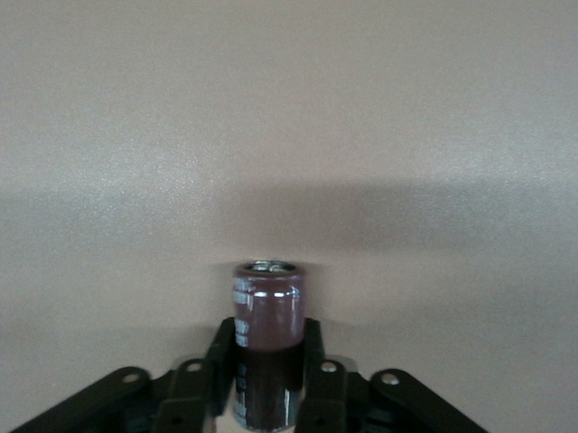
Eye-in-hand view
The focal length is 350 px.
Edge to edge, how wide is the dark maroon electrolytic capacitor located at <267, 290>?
around 26 millimetres
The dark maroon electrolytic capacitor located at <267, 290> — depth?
around 130 millimetres
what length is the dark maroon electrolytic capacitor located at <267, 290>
around 37 millimetres
